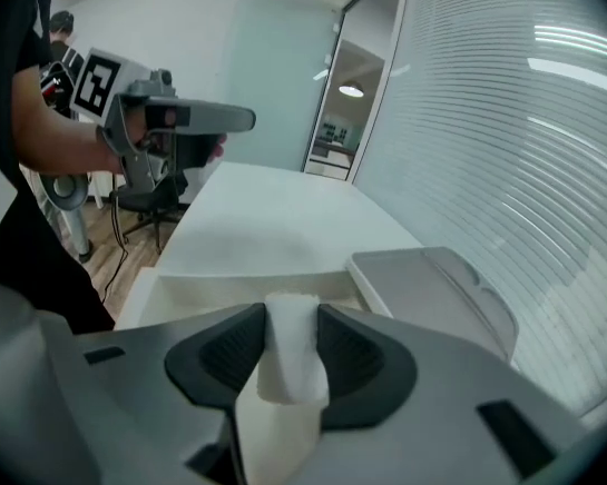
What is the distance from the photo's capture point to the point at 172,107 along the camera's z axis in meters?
0.097

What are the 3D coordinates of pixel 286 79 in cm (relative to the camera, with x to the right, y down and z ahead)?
(-11.0, -130.4, 98.1)

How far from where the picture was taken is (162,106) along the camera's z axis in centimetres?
9.3

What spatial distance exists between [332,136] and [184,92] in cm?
193.8

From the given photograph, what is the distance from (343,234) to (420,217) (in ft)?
0.998

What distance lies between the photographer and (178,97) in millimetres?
842

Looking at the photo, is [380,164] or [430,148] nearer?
[430,148]

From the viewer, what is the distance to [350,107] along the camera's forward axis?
6.472ft

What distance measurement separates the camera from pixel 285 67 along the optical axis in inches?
35.76

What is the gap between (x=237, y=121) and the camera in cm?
13.2

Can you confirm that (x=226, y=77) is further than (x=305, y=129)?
No

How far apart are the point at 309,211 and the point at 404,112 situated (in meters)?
0.539

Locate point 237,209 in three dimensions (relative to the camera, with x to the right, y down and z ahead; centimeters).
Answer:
(-13.8, -6.8, 33.1)

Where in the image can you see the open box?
[222, 286]

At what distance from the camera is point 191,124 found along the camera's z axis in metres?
0.113

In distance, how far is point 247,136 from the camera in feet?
4.025

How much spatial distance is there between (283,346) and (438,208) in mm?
537

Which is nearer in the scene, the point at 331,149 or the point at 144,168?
the point at 144,168
